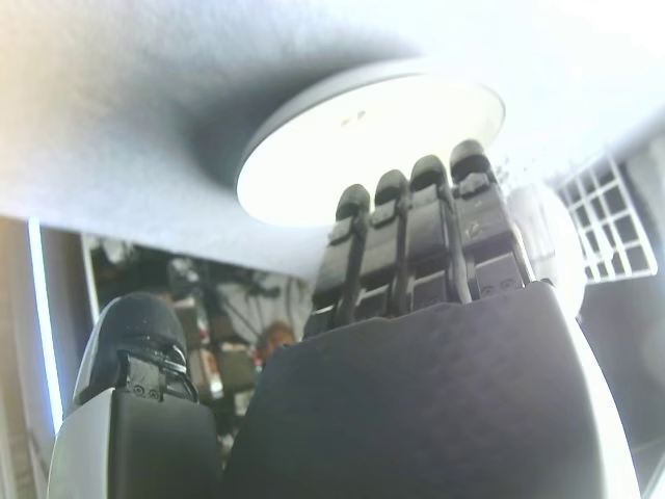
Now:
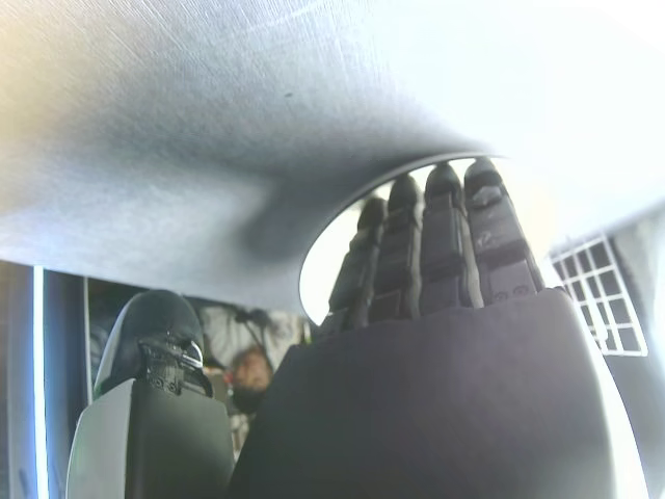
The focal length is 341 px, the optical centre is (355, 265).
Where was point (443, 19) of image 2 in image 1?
out of view
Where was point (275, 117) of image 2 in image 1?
out of view
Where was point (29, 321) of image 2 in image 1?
[31, 296]
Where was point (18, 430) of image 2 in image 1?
[33, 400]
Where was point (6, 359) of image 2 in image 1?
[12, 332]
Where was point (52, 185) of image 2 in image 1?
out of view
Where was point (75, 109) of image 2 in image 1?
out of view
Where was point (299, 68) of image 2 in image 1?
out of view
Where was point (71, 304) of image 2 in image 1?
[71, 278]
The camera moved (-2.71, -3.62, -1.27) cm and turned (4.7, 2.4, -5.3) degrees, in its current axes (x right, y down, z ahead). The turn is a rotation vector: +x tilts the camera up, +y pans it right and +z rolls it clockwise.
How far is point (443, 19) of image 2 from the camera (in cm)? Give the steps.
Match in image 1: out of view, so can't triangulate
Estimated depth ≈ 10.1 cm
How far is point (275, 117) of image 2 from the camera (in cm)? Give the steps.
Match in image 1: out of view, so can't triangulate
Estimated depth ≈ 12.9 cm
